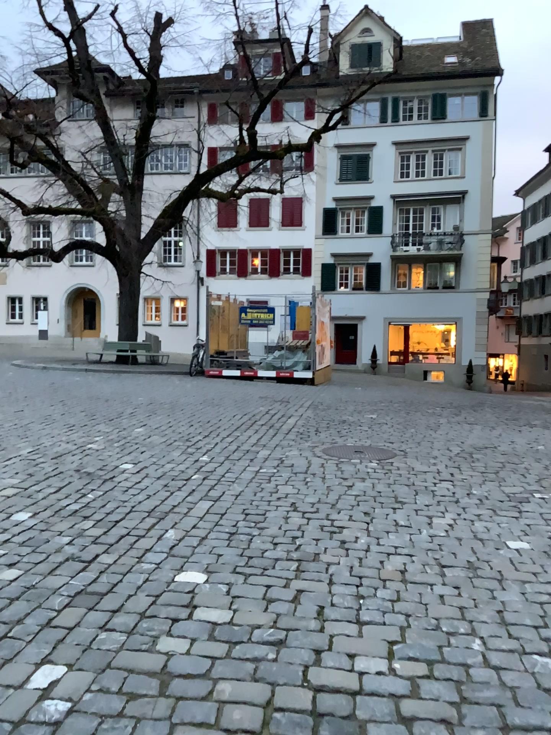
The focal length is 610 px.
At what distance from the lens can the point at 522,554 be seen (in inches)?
145

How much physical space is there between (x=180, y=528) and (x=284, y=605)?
1.26 meters

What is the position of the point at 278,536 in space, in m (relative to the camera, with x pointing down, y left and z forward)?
(1.13, -0.03, 3.88)

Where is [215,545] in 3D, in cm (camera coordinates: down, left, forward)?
(113, 36, 370)

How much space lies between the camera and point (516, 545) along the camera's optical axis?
381 cm

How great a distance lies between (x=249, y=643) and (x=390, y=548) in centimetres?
141

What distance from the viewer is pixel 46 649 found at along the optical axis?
2.51 metres

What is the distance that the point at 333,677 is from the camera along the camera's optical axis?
2354 millimetres

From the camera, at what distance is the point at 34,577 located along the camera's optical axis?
318 cm

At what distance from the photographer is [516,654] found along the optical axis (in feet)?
8.38

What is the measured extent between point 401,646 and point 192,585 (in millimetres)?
1096

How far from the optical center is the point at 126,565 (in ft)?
11.0

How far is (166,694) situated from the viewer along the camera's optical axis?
7.25 feet

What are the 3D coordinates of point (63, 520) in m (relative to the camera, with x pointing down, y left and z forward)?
(1.06, 1.40, 4.05)

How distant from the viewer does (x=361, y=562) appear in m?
3.49
